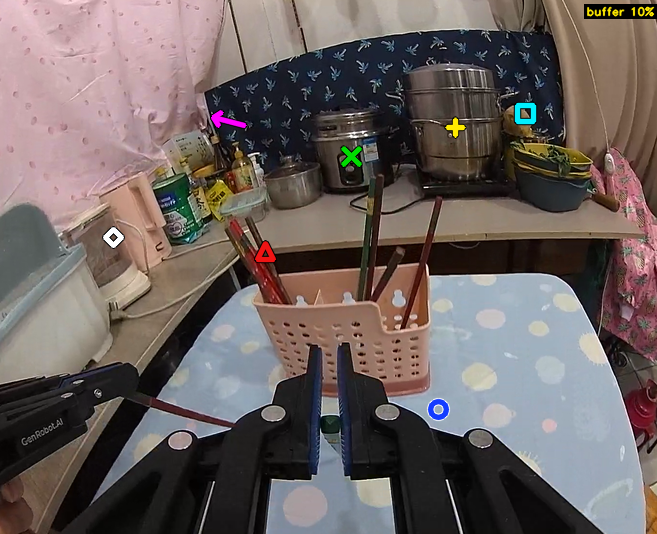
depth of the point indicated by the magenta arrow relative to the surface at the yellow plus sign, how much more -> 50.0 cm
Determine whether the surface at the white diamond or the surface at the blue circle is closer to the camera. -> the surface at the blue circle
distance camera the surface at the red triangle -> 35.0 cm
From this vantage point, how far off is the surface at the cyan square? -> 69.0 cm
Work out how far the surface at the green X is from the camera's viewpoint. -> 85.2 cm
